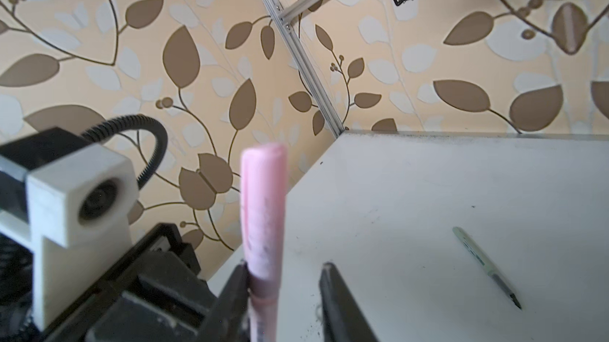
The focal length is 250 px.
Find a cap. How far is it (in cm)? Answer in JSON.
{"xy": [264, 214], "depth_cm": 7.6}
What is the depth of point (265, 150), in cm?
7.3
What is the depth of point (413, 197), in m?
0.501
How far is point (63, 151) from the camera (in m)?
0.112
